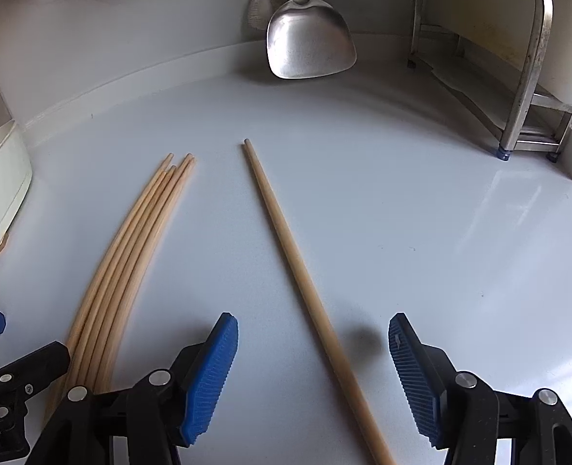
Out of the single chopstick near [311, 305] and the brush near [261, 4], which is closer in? single chopstick
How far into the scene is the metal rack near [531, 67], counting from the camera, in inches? 5
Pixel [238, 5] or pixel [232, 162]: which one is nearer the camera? pixel [232, 162]
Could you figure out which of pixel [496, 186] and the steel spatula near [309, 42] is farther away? steel spatula near [309, 42]
